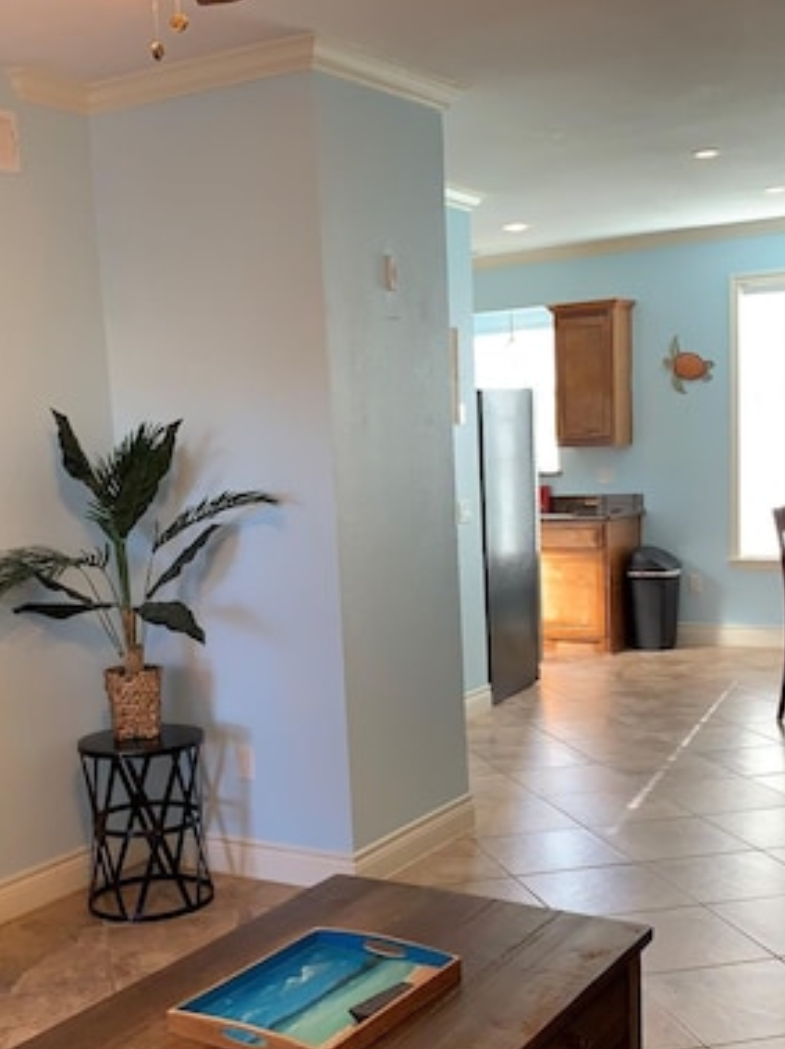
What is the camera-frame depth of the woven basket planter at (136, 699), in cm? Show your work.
Opposite edges: (135, 667), (135, 744)
Real size across the line of sight ≈ 23.0 cm
Size in the image = 744 - 667 = 77 px
Focal length ≈ 1340 px
Depth = focal length · real size / size in the image = 1340 · 23.0 / 77 = 400.3 cm
